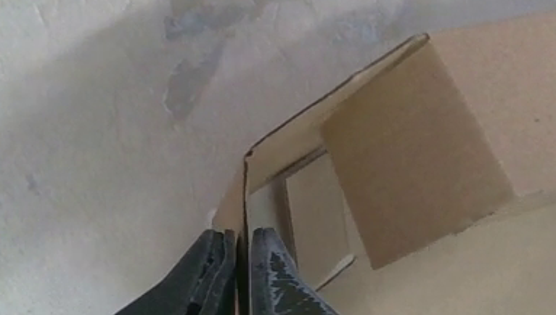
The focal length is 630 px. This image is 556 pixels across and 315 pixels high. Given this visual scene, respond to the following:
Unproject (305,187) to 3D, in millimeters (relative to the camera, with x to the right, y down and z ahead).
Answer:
(11, 12, 246)

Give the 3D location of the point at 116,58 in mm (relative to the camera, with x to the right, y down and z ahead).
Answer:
(-56, -34, 214)

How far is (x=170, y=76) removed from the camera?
222 millimetres

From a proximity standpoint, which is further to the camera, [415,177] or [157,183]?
[157,183]

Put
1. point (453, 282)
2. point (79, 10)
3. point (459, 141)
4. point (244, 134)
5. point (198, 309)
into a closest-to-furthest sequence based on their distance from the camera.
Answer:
point (198, 309)
point (459, 141)
point (79, 10)
point (244, 134)
point (453, 282)

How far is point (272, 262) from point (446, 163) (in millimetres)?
56

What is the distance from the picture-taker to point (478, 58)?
0.508 feet

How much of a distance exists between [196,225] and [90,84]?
6.2 centimetres

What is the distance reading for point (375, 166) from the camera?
6.40 inches

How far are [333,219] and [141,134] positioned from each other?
0.278 feet

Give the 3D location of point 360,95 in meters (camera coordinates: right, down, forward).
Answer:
(0.022, -0.017, 0.167)

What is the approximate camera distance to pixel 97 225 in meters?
0.212

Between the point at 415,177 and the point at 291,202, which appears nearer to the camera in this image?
the point at 415,177

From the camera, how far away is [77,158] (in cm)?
20.9

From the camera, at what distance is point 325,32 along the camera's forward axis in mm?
250

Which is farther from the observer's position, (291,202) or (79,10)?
(291,202)

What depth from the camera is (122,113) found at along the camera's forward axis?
0.215 meters

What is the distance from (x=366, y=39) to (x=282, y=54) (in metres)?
0.040

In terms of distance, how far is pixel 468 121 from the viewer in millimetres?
148

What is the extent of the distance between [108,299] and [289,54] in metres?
0.112

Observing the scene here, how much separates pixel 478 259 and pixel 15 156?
197 mm

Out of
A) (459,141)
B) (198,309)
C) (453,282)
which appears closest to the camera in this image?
(198,309)

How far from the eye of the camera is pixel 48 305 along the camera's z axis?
0.205m
